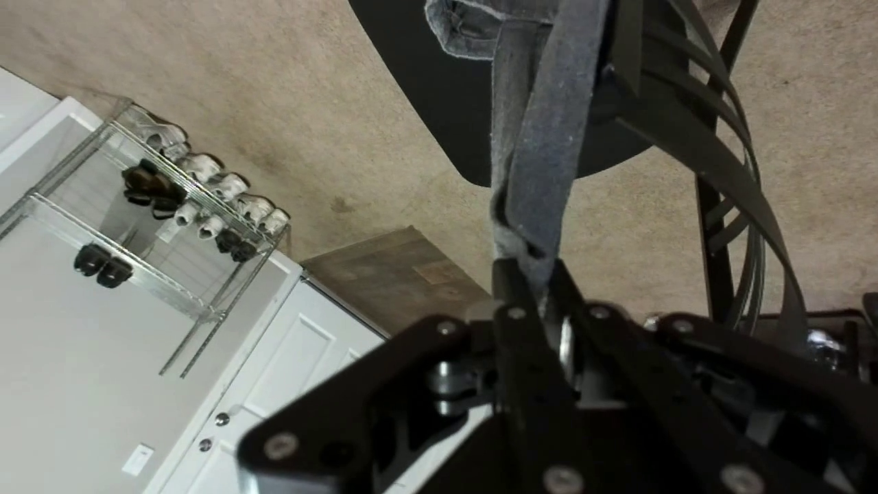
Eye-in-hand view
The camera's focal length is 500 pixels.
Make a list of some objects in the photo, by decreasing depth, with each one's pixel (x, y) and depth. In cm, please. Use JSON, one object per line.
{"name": "white door", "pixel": [310, 338], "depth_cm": 305.6}
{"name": "brown doormat", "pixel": [395, 280], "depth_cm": 270.2}
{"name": "black shoe", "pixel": [244, 252], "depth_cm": 265.5}
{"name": "black shoe", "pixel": [227, 240], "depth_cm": 260.9}
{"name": "white shoe", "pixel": [278, 219], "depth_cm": 254.2}
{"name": "white shoe", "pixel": [210, 227], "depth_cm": 252.5}
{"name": "white shoe", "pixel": [253, 208], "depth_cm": 250.0}
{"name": "white shoe", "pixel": [186, 215], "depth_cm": 247.2}
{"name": "white shoe", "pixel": [232, 184], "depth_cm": 241.1}
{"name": "white shoe", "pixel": [202, 167], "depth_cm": 235.2}
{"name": "metal wire shoe rack", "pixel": [72, 202], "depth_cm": 234.5}
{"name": "white light switch", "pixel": [134, 465], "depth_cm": 233.0}
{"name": "white shoe", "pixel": [174, 153], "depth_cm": 232.0}
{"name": "white shoe", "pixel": [158, 135], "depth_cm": 226.6}
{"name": "black shoe", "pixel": [116, 271], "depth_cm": 225.6}
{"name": "black shoe", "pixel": [90, 259], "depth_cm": 221.8}

